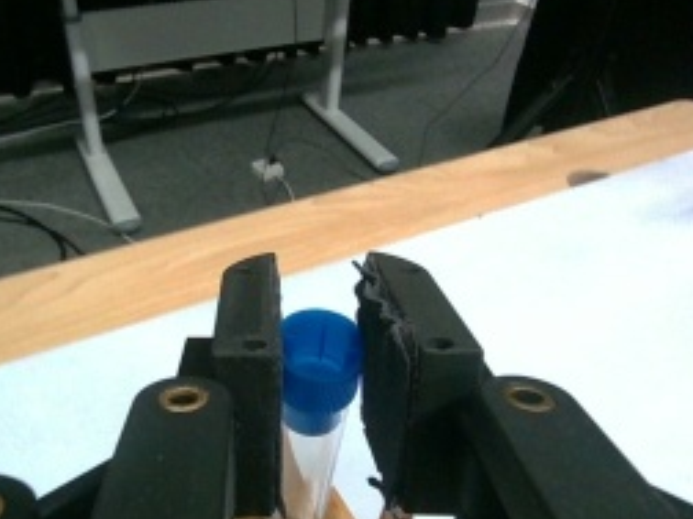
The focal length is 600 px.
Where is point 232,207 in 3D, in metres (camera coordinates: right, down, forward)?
(-0.292, -0.132, 1.499)

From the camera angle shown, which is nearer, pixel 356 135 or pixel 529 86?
pixel 529 86

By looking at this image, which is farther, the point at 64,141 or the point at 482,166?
the point at 64,141

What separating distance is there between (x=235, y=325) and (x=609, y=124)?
63.4 centimetres

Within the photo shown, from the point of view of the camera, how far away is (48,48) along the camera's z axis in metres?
1.81

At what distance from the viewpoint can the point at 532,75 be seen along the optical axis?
1549mm

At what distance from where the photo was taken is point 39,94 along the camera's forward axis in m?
1.87

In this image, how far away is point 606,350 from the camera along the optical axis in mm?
351

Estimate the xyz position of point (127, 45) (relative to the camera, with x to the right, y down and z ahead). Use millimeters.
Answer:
(-579, -568, 1538)

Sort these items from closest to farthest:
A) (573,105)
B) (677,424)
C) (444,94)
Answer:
(677,424) → (573,105) → (444,94)

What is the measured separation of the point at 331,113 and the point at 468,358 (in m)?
1.88

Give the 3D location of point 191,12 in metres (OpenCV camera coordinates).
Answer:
(-0.416, -0.659, 1.574)

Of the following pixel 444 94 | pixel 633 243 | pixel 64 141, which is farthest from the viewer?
pixel 444 94

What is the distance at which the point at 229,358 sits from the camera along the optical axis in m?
0.07

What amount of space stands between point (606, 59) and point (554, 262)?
122.0cm

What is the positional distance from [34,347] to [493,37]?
8.883 ft

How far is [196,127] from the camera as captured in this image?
182.8 centimetres

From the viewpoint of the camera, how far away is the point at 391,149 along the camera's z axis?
71.62 inches

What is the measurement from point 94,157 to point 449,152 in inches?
40.19

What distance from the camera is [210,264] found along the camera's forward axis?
0.40 meters

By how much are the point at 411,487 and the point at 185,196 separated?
151.6cm

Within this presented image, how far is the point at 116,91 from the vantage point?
1.89 m
